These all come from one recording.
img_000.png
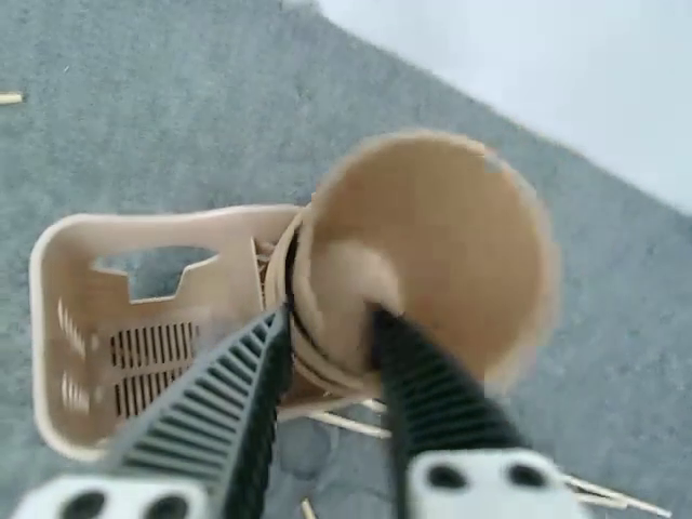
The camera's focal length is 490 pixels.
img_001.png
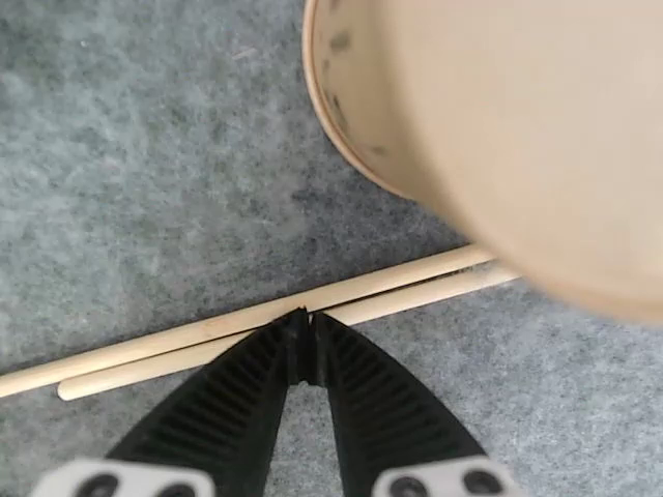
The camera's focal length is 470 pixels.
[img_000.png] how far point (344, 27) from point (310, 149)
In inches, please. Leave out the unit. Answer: 4.0
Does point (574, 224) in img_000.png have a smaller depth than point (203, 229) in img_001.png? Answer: No.
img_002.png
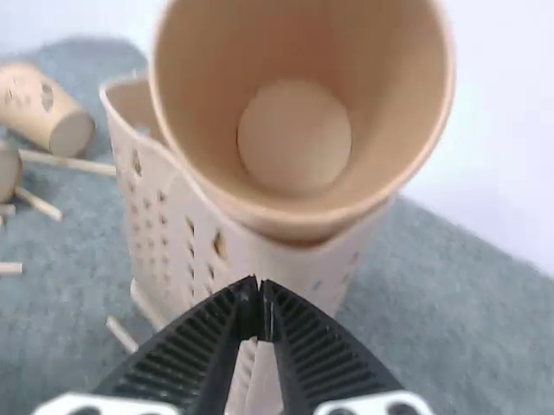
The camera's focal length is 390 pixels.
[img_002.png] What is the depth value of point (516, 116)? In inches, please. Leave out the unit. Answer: 13.2
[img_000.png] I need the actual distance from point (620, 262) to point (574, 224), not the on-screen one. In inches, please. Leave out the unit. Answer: 2.2
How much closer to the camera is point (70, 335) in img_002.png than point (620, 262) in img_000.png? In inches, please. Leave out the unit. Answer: 5.4
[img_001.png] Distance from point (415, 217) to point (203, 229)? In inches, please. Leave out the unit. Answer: 2.3
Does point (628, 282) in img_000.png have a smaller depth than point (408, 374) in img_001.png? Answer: No.
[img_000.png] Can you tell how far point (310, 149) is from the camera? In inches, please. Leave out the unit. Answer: 13.9
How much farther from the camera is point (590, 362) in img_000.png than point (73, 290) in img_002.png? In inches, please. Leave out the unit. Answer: 3.2
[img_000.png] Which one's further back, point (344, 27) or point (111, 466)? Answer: point (344, 27)
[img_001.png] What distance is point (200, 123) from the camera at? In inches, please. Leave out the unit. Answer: 4.7
